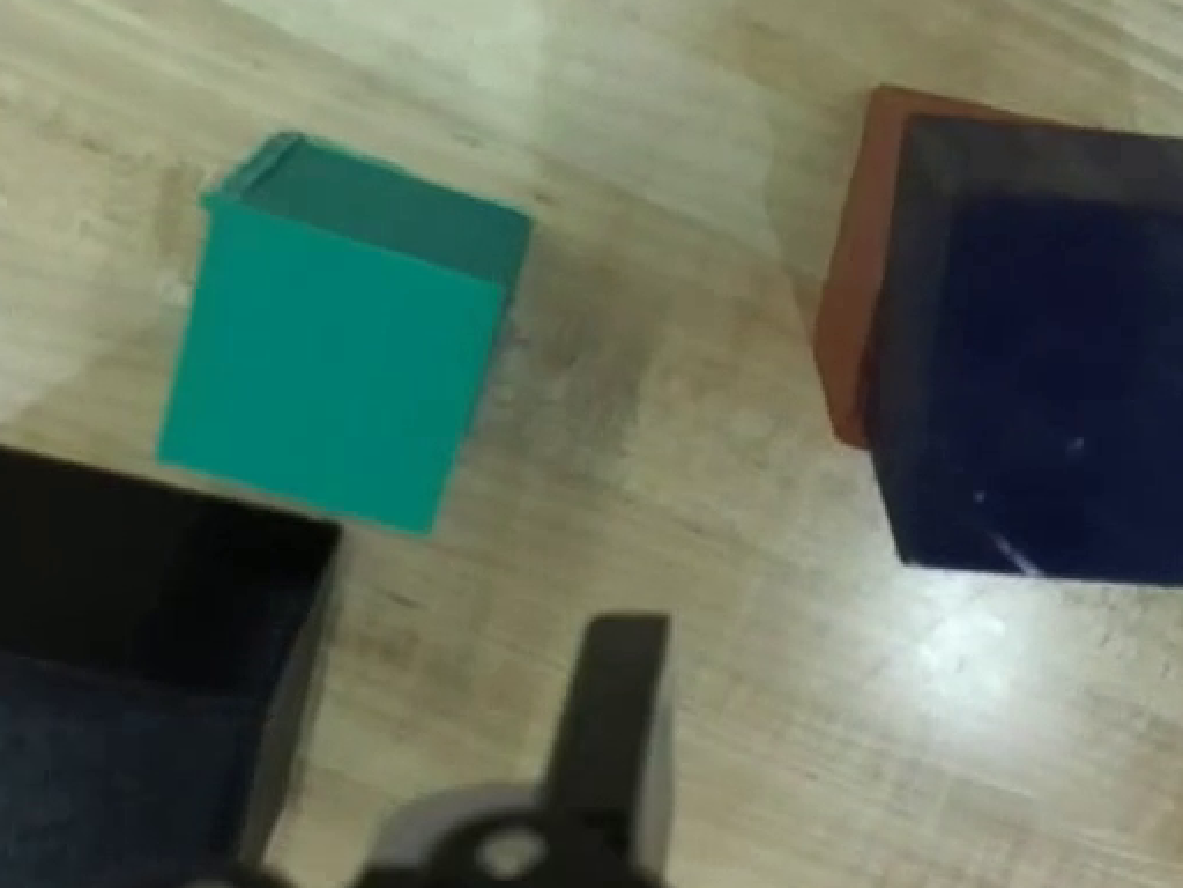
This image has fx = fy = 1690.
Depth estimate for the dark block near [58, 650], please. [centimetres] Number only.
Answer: 25.2
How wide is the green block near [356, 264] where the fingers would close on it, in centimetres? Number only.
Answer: 4.3
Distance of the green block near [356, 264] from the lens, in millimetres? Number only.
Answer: 252
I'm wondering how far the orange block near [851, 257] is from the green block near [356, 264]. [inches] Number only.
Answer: 3.2
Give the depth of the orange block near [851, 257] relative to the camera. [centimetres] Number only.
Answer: 28.6
